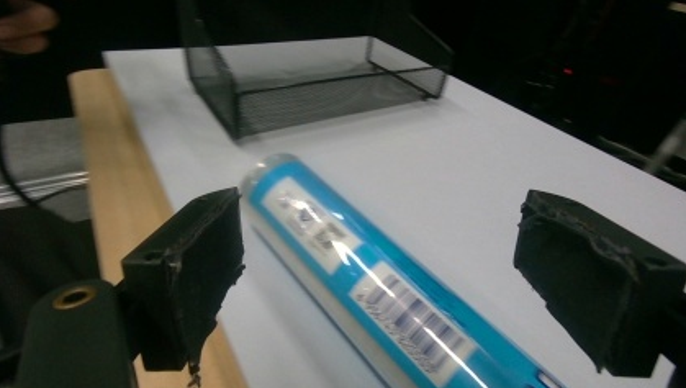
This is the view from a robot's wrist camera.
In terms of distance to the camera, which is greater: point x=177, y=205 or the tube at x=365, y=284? Of point x=177, y=205 and the tube at x=365, y=284, the more remote from the camera is point x=177, y=205.
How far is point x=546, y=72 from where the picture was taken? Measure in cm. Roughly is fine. Looking through the camera, point x=546, y=72 is about 176 centimeters away.
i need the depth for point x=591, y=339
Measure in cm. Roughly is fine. From where the picture was taken, point x=591, y=339 is about 7 centimeters away.
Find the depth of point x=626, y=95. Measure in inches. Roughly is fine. The range from the camera to point x=626, y=95 is 60 inches.
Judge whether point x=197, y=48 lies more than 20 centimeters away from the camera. Yes
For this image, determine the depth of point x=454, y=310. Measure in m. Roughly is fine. The z-distance from the camera to point x=454, y=310 is 0.17 meters.
